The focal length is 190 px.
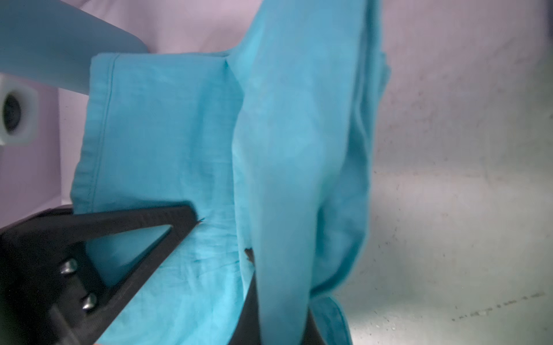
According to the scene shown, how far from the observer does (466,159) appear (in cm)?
13.5

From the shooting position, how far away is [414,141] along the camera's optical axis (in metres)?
0.149

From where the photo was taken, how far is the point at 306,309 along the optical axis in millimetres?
69

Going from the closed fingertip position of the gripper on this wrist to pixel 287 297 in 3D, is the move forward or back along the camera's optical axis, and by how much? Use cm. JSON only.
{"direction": "back", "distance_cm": 2.4}

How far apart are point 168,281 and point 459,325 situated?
0.210 meters

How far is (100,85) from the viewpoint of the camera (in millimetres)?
127

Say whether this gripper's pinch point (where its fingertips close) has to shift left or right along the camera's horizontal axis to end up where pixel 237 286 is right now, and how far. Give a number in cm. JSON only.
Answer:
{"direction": "left", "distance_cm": 2.7}

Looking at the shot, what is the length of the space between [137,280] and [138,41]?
1.043 feet

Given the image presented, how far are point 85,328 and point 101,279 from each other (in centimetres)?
2.2

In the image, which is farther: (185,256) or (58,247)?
(185,256)

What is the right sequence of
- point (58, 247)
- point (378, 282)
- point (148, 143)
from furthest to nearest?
1. point (378, 282)
2. point (148, 143)
3. point (58, 247)

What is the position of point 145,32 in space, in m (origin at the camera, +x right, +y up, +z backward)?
(-0.198, 0.198, -0.298)

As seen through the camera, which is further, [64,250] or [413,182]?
[413,182]

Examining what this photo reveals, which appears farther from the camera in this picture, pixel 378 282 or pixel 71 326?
pixel 378 282

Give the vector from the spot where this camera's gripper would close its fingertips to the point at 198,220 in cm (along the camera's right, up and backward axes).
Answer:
(-5.6, 1.6, -4.8)

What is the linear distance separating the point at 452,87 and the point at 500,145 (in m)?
0.047

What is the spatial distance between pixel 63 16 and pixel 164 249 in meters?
0.272

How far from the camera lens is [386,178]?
15.8cm

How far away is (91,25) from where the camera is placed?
0.236 meters

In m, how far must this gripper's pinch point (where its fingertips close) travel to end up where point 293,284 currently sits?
0.019

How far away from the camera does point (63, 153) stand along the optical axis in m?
0.464

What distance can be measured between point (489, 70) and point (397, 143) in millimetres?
67

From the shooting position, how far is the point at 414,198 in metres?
0.149

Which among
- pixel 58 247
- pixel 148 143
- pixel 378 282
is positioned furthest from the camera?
pixel 378 282

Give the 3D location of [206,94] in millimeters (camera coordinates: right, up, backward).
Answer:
(-51, 54, -147)

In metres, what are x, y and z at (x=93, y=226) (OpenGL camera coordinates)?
(-0.100, -0.029, -0.107)

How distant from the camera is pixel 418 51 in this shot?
146 millimetres
